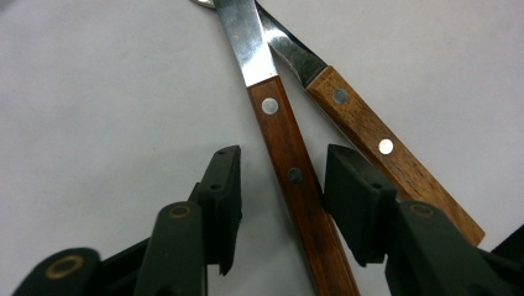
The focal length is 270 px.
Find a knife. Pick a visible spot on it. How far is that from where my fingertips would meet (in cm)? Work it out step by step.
Where the fingertips would meet: at (286, 163), depth: about 11.2 cm
Knife: at (330, 90), depth: about 10.0 cm
Forward = object depth - fingertip depth = 10.0 - 11.2 = -1.2 cm
Right of the fingertips: about 1.5 cm
Down from the fingertips: about -2.8 cm
Distance = sqrt(forward^2 + right^2 + down^2) = sqrt((-1.2)^2 + 1.5^2 + (-2.8)^2) = 3.4 cm
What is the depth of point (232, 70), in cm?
10.7
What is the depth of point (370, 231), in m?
0.066
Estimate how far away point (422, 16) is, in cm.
11.3
